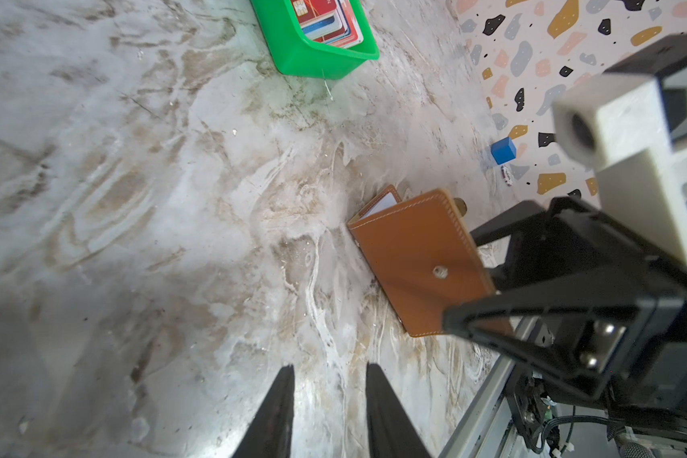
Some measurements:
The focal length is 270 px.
How long is a straight line from the fingertips to the tan-brown leather card holder at pixel (413, 239)? Tell me briefly.
The tan-brown leather card holder at pixel (413, 239) sits 11.2 cm from the gripper's fingertips.
